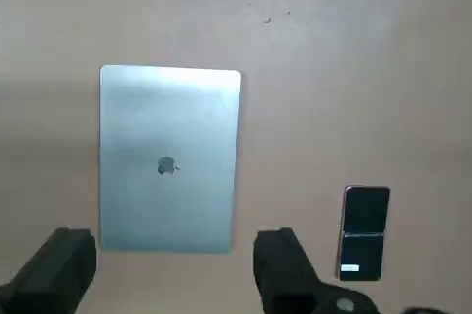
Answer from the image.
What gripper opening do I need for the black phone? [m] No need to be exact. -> about 0.07 m
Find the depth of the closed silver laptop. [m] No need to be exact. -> about 0.60 m
